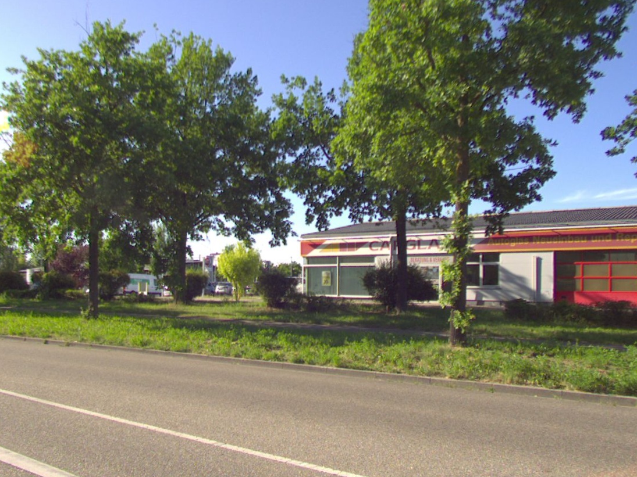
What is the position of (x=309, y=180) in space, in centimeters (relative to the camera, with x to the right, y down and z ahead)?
(-36, -198, 2098)

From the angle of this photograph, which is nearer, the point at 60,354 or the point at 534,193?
the point at 60,354

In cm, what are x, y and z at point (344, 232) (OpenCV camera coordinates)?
(155, -33, 3745)

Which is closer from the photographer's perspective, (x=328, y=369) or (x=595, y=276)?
(x=328, y=369)

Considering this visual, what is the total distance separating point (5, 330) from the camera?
57.2 feet

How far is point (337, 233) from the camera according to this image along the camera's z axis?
126 feet

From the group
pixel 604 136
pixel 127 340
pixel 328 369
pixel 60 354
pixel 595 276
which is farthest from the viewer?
pixel 595 276

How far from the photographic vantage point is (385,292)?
2270cm

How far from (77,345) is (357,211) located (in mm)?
13433

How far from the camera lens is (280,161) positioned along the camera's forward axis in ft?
93.5

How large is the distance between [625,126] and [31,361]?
17.6m

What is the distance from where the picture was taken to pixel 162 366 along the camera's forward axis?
11.4 metres

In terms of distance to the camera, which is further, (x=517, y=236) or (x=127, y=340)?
(x=517, y=236)

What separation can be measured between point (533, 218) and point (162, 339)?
86.0ft

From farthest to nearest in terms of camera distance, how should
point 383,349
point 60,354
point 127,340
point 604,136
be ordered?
point 604,136 → point 127,340 → point 60,354 → point 383,349

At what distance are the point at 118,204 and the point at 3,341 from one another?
5.57 metres

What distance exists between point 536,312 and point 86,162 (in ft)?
49.8

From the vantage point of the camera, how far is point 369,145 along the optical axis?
43.3 ft

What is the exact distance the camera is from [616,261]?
2909 cm

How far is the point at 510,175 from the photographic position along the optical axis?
22153mm

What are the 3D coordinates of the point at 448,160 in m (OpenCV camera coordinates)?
(2.62, -1.55, 12.53)

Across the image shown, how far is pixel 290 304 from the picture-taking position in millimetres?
27450

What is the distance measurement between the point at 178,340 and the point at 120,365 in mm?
2947
